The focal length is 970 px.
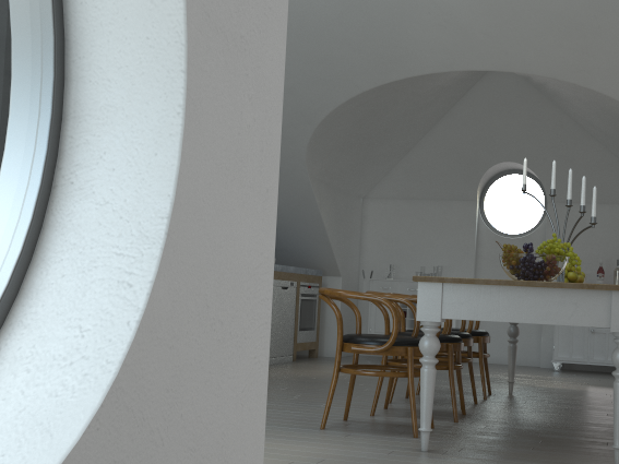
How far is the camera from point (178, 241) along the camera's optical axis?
5.96 ft

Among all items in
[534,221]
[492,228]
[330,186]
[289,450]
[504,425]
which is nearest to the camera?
[289,450]

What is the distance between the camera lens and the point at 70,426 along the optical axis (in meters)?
1.54

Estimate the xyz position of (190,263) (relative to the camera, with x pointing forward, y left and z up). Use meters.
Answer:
(1.87, 0.23, -0.06)

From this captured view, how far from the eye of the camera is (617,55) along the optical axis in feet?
25.2

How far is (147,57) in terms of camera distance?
186 centimetres

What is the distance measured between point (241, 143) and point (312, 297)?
27.3 feet

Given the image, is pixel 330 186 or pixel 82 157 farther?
pixel 330 186

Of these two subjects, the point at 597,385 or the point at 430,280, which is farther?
the point at 597,385

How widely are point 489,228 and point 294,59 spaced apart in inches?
150

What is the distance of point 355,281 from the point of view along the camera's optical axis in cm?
1139

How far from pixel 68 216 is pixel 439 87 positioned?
7895mm

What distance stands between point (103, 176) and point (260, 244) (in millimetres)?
463

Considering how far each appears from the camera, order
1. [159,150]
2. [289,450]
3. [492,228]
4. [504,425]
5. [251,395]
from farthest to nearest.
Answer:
[492,228], [504,425], [289,450], [251,395], [159,150]

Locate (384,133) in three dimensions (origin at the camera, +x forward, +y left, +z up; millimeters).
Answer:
(10082, -787, 1020)

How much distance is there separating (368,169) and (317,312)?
66.6 inches

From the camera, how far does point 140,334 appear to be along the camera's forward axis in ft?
5.54

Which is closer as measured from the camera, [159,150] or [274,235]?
[159,150]

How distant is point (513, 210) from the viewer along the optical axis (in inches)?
1797

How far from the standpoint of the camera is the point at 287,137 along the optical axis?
9345 mm

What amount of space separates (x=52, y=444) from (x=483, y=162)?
9.59 m

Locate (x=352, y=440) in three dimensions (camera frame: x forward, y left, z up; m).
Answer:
(4.61, -0.20, -1.00)

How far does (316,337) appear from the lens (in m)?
10.6
